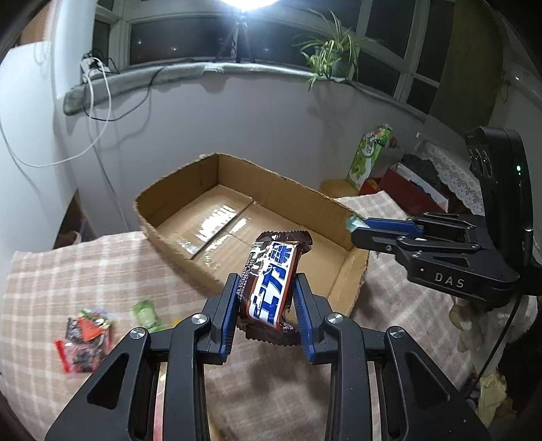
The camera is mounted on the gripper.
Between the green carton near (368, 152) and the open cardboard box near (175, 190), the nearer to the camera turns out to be the open cardboard box.
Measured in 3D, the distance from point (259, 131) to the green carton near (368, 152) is 46.8 cm.
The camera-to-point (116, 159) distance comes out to 48.5 cm.
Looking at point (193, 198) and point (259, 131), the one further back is point (259, 131).
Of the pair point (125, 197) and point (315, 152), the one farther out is point (315, 152).
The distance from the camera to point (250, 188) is 31.7 cm.
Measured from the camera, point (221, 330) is 7.2 cm away.
